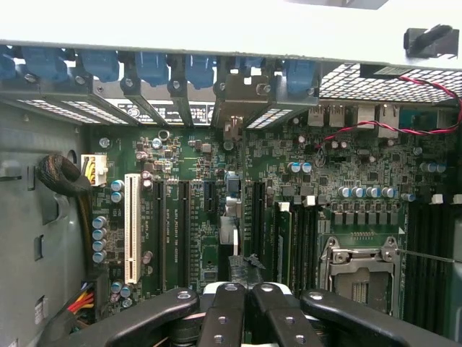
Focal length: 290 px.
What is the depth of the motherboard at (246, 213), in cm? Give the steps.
Actual size ≈ 27.4 cm
Opposite edges: (92, 212), (408, 215)
Size in pixels = √((408 - 92)² + (215 - 212)²) = 316 px
Distance = focal length × actual size / size in pixels = 290 × 27.4 / 316 = 25.1 cm
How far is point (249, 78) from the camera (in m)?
0.126
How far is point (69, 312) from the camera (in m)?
0.184
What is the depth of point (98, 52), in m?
0.106
